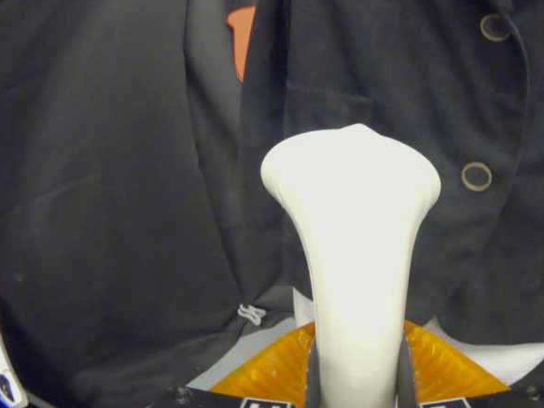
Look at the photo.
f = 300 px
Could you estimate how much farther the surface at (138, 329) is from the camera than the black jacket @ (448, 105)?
~79.5 cm
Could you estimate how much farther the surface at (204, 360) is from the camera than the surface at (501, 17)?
~103.5 cm
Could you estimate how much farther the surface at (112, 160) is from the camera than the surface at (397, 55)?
~50.7 cm
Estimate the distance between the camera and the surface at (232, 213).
~100.2 cm
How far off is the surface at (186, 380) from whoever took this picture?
~104.3 cm
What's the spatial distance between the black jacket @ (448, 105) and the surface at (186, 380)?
~139.0 cm
